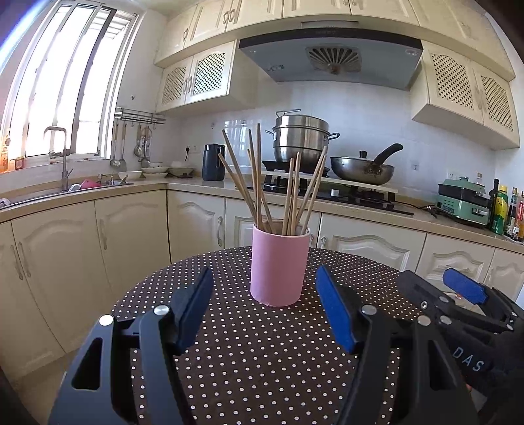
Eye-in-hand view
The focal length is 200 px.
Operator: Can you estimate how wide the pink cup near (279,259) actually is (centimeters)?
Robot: About 7.6 centimeters.
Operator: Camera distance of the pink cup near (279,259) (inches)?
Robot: The camera is 10.0 inches from the pink cup near (279,259).
